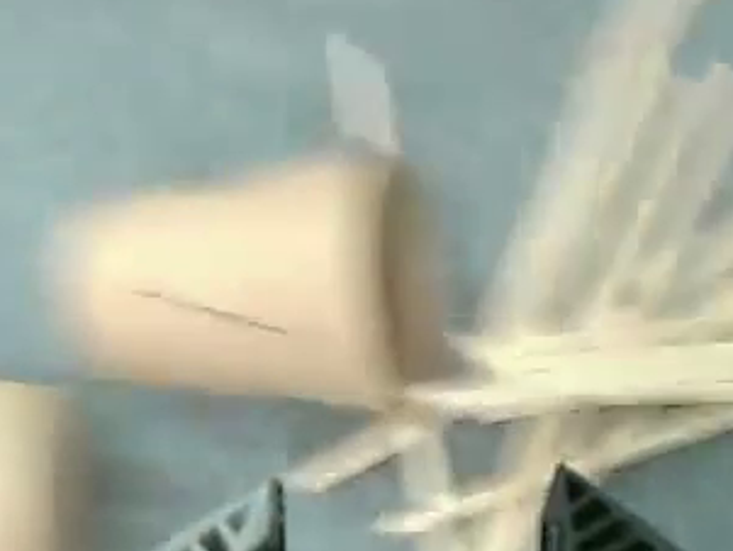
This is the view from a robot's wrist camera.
which one closer to camera, the spot at (371, 274) or the spot at (666, 252)?
=> spot at (371, 274)
Find the real distance, not the image one, between the spot at (666, 252) and the spot at (378, 118). In centimetres, please. A rough figure will do. Digits only.
=> 9
Distance of the spot at (154, 52) from the lens in centimetres? A rough figure will do. Digits only.
=> 35
